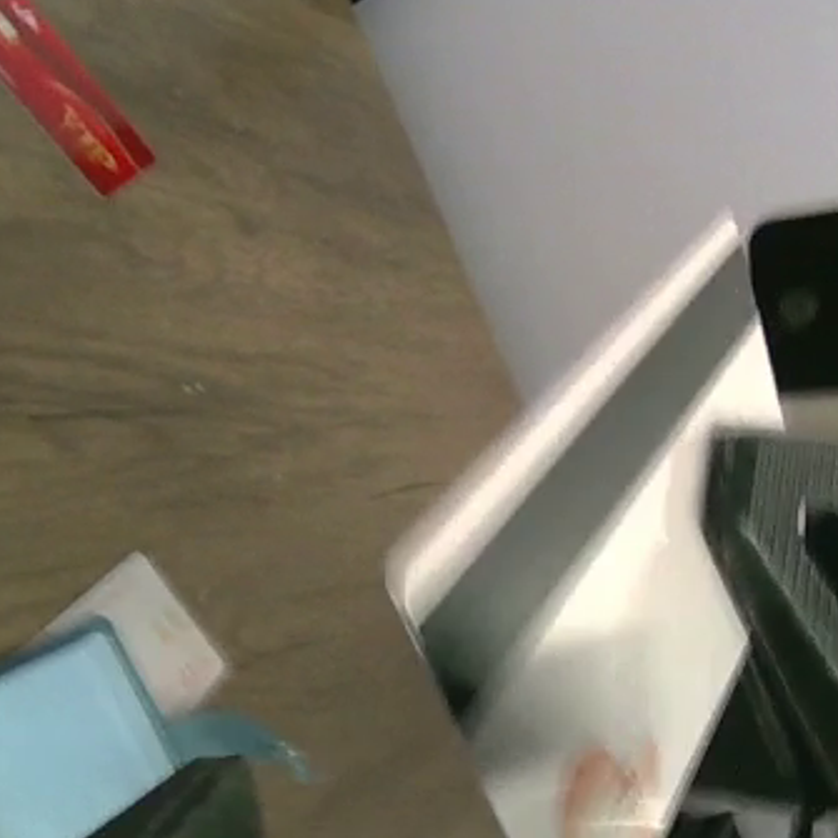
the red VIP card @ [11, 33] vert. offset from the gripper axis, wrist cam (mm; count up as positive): 61
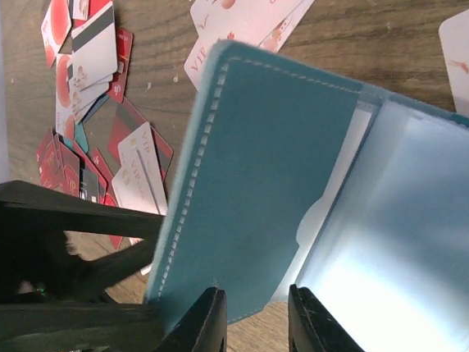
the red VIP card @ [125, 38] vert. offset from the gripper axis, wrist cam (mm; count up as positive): 74
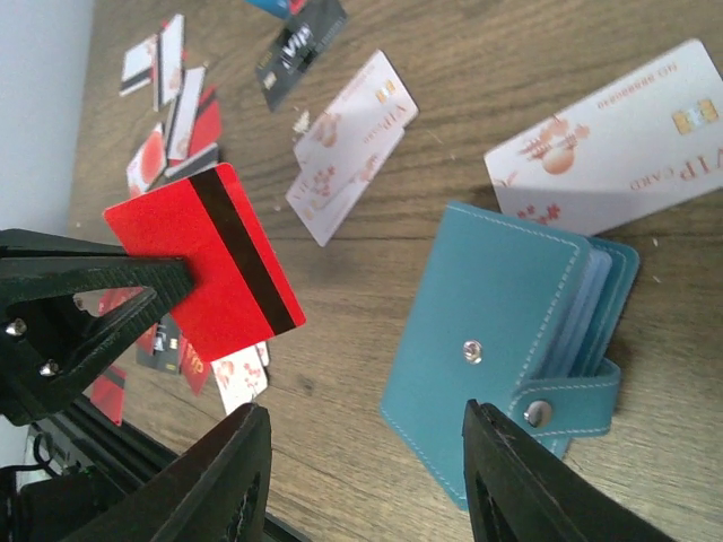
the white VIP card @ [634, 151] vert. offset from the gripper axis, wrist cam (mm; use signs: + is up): 42
